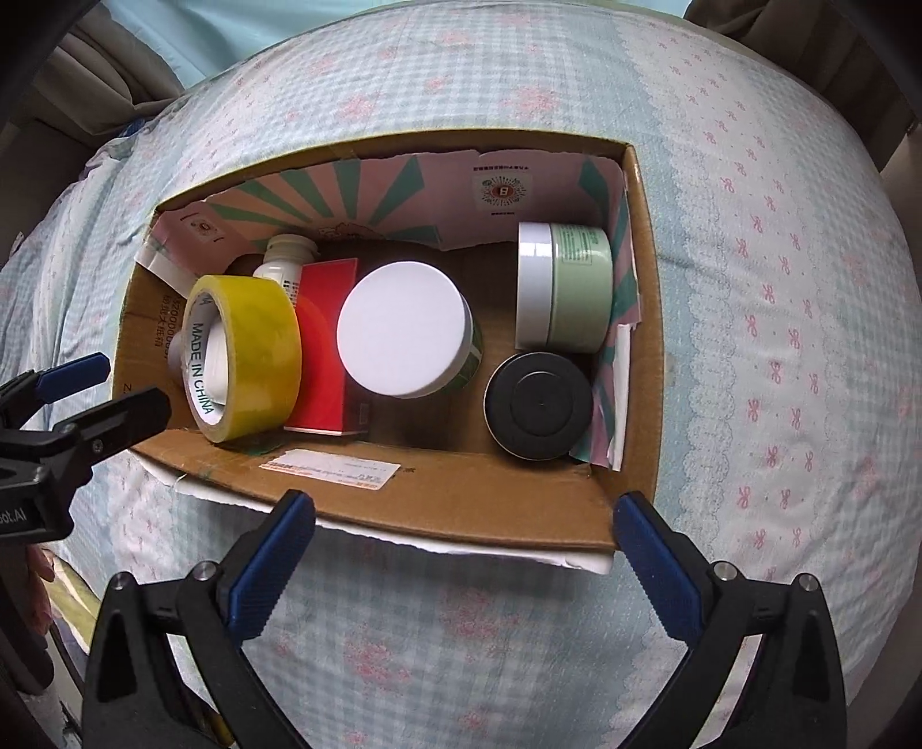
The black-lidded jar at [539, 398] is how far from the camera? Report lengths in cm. 16.1 cm
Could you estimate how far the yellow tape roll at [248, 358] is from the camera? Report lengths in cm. 14.8 cm
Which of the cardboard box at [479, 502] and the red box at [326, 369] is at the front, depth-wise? the cardboard box
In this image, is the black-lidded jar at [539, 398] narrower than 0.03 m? no
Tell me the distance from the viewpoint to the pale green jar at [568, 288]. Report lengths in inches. 5.6 in
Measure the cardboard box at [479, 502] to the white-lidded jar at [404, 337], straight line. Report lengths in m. 0.083 m
